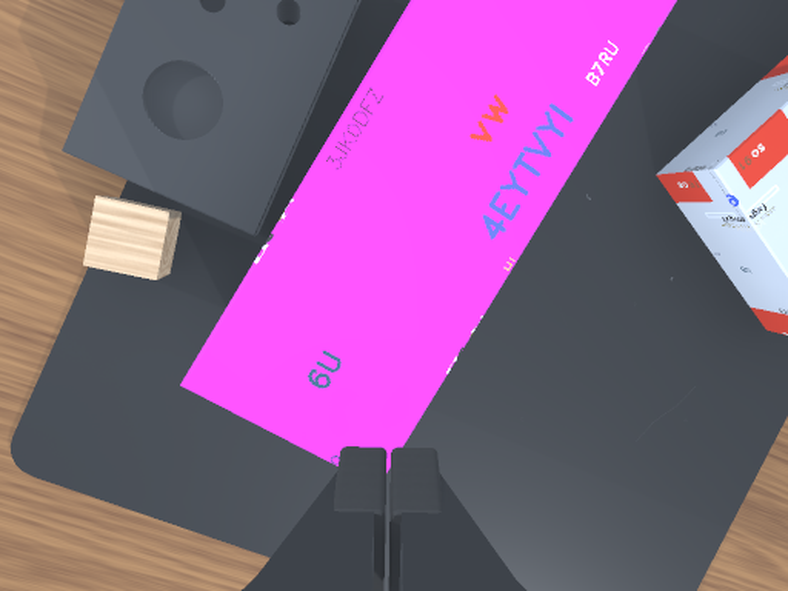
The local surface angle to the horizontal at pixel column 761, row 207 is 0°.
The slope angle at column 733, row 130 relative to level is 90°.
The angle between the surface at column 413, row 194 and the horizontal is 0°.
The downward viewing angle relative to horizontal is 77°.
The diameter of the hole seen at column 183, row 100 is 3 cm.
